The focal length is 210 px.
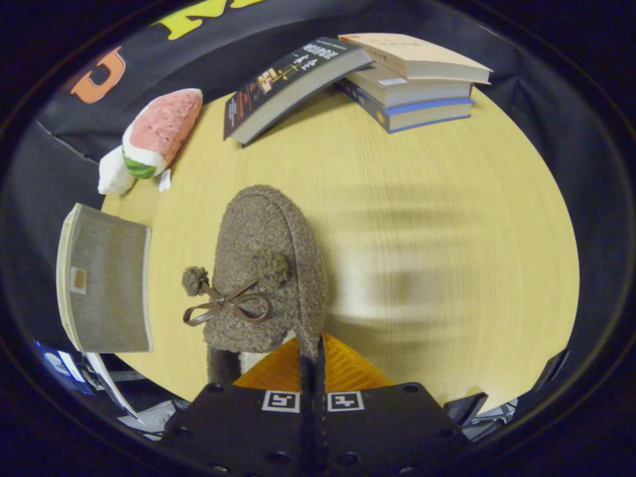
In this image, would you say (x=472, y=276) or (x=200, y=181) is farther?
(x=200, y=181)

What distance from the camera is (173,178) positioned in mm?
349

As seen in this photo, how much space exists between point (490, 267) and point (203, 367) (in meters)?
0.391

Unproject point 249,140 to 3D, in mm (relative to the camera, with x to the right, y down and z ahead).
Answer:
(-110, -181, 297)

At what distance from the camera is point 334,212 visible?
0.231m

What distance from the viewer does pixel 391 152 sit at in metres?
0.237

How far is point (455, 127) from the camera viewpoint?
221mm

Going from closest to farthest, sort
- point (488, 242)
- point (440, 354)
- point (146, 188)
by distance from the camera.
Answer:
point (440, 354), point (488, 242), point (146, 188)

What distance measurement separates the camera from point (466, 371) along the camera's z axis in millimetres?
134

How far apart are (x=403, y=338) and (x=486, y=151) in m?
0.295

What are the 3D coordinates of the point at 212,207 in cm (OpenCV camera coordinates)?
(-15.4, -5.3, 28.5)

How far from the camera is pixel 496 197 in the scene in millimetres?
185

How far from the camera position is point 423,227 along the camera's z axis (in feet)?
0.660

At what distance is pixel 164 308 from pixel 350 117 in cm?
44.8

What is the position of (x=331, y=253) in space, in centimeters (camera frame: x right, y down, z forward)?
(1.4, 1.7, 21.7)

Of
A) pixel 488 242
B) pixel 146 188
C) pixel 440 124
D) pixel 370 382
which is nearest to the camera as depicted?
pixel 370 382

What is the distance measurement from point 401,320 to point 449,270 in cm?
7.3

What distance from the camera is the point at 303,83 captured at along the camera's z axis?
0.210 meters

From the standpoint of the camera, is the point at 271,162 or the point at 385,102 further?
the point at 271,162

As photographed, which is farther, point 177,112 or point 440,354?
point 177,112

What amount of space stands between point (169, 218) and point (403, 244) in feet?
1.214

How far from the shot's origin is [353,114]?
0.271 meters

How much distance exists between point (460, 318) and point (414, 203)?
148mm
